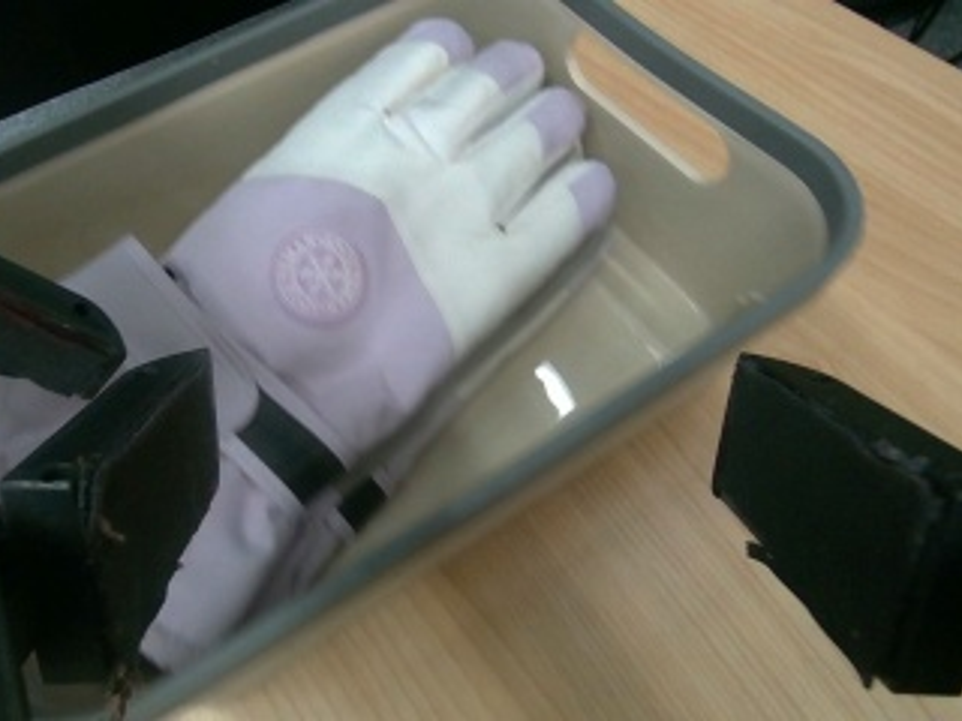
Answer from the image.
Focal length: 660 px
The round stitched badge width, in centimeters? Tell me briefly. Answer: roughly 2.9 cm
